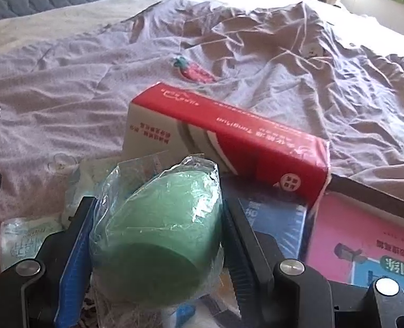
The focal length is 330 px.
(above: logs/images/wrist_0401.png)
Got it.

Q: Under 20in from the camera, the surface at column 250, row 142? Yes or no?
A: Yes.
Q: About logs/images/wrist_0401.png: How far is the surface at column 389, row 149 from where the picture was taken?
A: 17.4in.
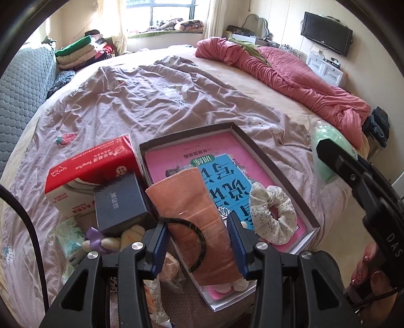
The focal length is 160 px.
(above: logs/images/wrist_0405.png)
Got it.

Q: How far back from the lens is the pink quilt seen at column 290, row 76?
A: 23.5in.
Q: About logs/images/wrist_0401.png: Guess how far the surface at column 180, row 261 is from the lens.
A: 3.8in.
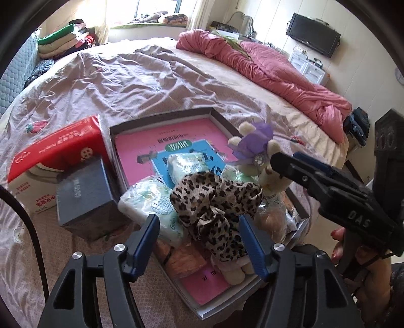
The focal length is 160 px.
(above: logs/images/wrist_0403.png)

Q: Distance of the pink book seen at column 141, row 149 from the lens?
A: 9.7in.
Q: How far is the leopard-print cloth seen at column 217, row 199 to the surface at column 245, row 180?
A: 2.8in.
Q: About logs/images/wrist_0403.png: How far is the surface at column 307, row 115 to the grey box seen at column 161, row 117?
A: 27.8in.
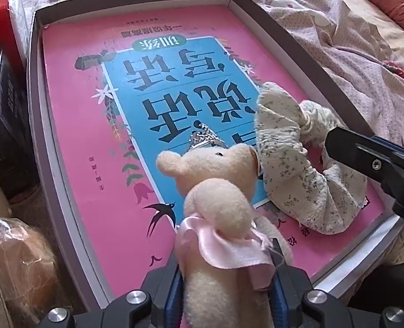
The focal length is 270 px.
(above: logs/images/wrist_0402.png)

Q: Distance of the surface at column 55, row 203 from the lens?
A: 4.7in.
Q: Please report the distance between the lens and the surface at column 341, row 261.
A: 6.2in.
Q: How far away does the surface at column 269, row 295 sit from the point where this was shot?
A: 3.5in.
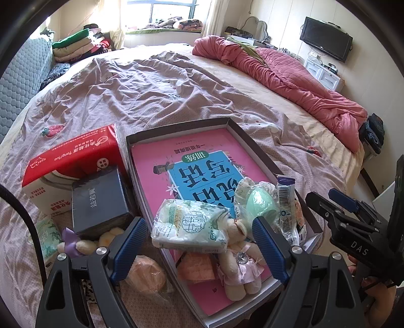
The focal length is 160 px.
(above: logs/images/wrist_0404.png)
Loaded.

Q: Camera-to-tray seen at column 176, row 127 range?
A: 11.3in.
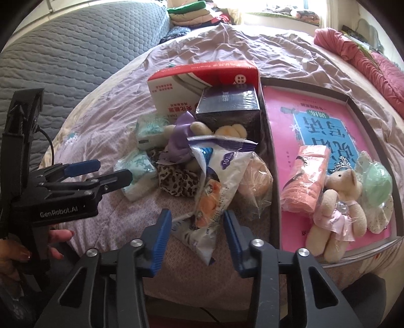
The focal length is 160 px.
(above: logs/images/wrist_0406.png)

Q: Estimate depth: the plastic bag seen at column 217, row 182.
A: 5.0in.
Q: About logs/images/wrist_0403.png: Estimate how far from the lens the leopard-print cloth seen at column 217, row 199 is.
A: 5.7in.
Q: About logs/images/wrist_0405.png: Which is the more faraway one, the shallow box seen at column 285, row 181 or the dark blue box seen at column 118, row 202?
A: The shallow box.
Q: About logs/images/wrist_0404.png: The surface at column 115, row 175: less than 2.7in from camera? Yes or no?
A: No.
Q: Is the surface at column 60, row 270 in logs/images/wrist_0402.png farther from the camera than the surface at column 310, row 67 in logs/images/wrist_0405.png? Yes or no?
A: No.
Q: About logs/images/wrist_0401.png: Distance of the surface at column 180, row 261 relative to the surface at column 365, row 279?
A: 9.3in.
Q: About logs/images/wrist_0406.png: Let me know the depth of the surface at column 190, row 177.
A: 7.1in.
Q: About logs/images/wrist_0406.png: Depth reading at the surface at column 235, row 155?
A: 5.0in.
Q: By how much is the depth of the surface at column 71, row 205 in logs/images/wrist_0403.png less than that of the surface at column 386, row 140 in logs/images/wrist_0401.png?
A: 14.3in.
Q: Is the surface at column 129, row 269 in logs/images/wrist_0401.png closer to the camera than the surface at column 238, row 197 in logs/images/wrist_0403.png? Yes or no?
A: Yes.
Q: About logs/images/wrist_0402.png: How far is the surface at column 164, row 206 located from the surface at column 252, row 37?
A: 8.2in.
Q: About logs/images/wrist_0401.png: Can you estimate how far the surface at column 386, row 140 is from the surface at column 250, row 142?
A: 13.9in.
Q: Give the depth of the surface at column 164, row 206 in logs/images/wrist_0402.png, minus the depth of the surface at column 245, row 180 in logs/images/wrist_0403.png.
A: -1.7in.
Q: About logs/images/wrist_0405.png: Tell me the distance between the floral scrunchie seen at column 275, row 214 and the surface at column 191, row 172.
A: 7.7in.
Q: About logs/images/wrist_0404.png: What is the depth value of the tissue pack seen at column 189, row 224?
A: 5.8in.
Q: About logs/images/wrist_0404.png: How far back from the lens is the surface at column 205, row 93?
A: 18.6in.
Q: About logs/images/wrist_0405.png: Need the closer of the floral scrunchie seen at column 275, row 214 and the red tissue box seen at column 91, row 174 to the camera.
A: The red tissue box.
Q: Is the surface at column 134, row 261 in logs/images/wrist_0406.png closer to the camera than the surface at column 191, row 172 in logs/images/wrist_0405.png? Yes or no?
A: Yes.
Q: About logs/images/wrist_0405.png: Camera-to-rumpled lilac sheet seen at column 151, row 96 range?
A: 18.6in.
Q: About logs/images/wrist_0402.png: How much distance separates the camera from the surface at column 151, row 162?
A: 6.6in.
